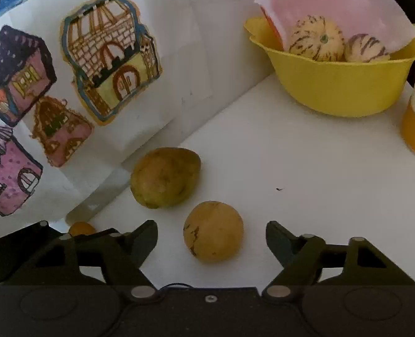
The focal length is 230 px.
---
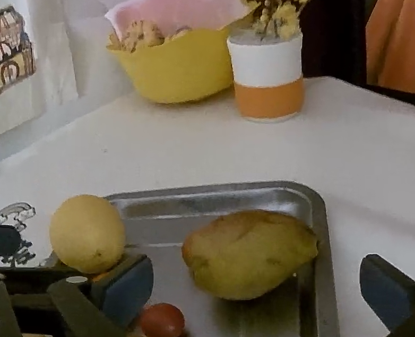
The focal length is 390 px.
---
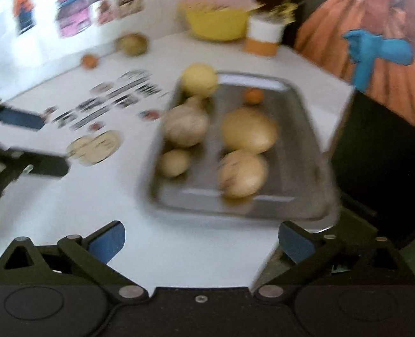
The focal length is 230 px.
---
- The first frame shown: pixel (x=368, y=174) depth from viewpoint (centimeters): 18
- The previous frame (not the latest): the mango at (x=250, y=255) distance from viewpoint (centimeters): 20
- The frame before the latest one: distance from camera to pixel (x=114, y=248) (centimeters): 26
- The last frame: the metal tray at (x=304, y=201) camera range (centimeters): 23
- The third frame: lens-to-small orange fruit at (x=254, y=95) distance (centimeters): 35
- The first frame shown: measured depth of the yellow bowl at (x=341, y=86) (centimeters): 17
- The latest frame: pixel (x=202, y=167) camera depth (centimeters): 26
